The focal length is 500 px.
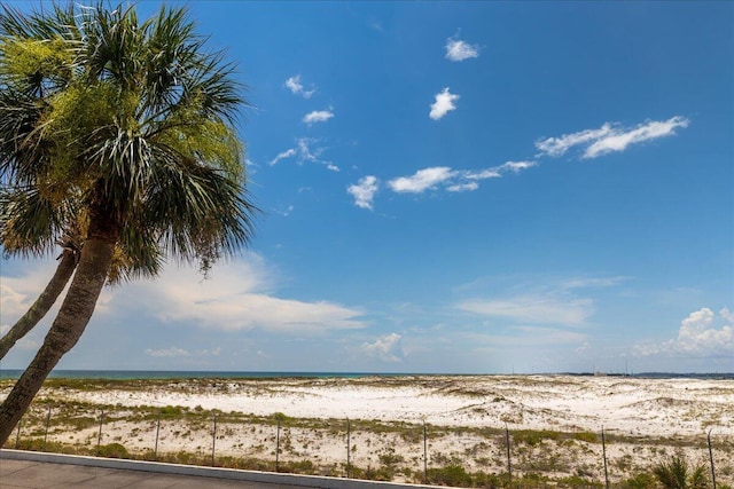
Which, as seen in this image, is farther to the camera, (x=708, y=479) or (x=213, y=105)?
(x=708, y=479)

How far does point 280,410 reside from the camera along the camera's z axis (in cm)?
4056

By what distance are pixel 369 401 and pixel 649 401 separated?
26499 mm

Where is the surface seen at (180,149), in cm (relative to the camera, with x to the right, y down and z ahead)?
(-267, -136, 711)

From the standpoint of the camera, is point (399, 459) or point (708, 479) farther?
point (399, 459)

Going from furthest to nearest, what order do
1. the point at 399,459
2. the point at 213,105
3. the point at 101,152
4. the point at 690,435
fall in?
the point at 690,435 → the point at 399,459 → the point at 213,105 → the point at 101,152

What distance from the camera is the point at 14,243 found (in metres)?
9.66

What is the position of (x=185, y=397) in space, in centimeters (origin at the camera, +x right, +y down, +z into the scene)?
(-1836, 1552, 5009)

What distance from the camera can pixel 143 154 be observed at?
251 inches

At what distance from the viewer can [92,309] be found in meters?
6.38

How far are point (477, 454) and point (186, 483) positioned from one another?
10318mm

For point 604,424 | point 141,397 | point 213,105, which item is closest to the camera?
point 213,105

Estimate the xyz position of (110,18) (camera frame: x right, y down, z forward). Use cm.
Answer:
(-354, -312, 686)

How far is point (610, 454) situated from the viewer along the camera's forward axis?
18.4 metres

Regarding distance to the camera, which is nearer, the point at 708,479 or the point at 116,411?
the point at 708,479

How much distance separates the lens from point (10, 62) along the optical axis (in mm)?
6508

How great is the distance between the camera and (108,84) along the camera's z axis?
6672mm

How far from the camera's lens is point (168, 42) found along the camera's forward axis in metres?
7.05

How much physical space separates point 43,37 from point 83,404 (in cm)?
3603

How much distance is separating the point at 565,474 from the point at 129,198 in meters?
15.0

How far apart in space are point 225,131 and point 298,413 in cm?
3391

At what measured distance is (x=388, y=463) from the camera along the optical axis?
15992 millimetres

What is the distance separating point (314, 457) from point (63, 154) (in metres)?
14.7
